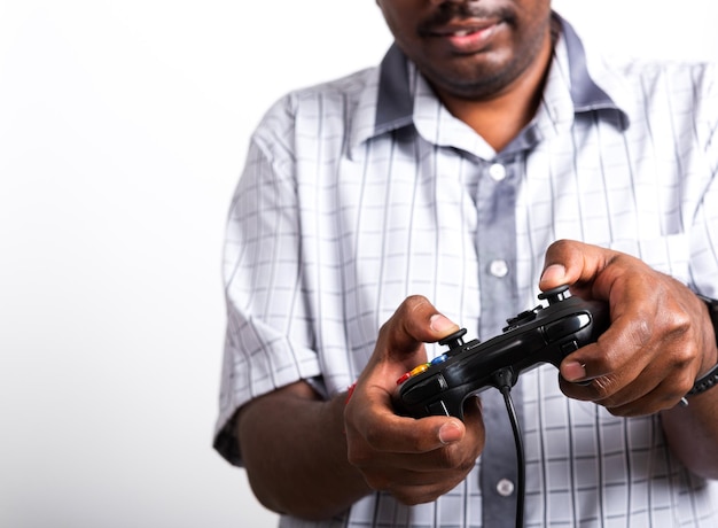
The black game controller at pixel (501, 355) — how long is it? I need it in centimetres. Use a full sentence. End to end, the black game controller at pixel (501, 355) spans about 14.4 centimetres.
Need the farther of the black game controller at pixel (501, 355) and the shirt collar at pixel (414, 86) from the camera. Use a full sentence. Comparing the black game controller at pixel (501, 355) with the shirt collar at pixel (414, 86), the object at greater depth is the shirt collar.
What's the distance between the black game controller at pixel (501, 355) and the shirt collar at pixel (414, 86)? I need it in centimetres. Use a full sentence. Measured point to point, the black game controller at pixel (501, 355) and the shirt collar at pixel (414, 86) are 45.8 centimetres apart.
